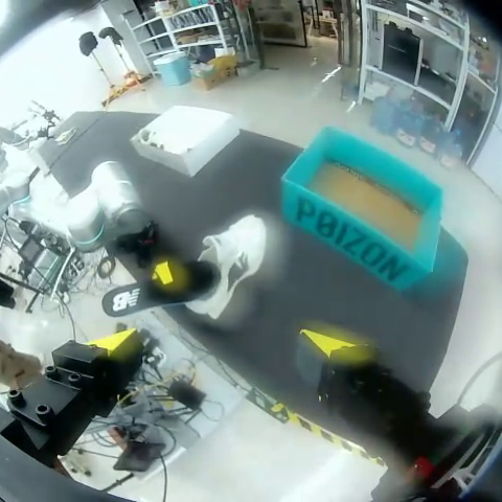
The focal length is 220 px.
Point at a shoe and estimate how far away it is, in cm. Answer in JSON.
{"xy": [236, 250], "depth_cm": 49.7}
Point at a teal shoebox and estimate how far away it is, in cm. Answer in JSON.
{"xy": [400, 266], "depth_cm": 37.1}
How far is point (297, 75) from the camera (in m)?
2.368
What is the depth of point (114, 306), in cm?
36.1
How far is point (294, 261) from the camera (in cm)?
54.5
